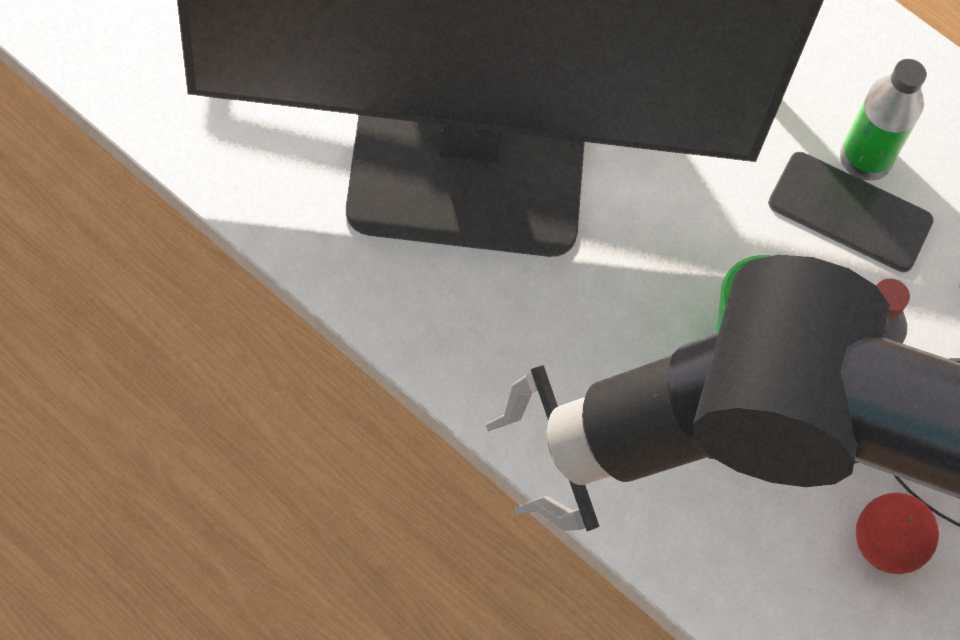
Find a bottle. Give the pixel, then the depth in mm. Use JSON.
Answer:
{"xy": [884, 121], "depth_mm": 1708}

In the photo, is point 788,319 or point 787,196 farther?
point 787,196

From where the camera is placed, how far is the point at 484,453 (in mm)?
1642

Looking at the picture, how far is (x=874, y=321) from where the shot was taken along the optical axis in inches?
46.74

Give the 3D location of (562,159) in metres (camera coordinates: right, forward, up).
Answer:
(0.079, 1.769, 0.154)

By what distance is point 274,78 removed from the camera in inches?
64.82

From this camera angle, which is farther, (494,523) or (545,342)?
(494,523)

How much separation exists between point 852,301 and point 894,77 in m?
0.559

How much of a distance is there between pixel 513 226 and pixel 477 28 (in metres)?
0.243

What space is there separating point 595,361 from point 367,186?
0.273 metres

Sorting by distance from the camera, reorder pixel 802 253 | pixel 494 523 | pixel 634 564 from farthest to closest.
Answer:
pixel 494 523 → pixel 802 253 → pixel 634 564

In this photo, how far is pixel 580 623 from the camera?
2.354 m

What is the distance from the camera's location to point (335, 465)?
2.421m

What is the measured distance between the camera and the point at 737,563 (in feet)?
5.301

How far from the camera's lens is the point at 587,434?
49.39 inches

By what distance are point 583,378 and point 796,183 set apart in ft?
0.978

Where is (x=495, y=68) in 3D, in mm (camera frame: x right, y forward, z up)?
(13, 1601, 219)

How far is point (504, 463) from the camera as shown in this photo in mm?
1639
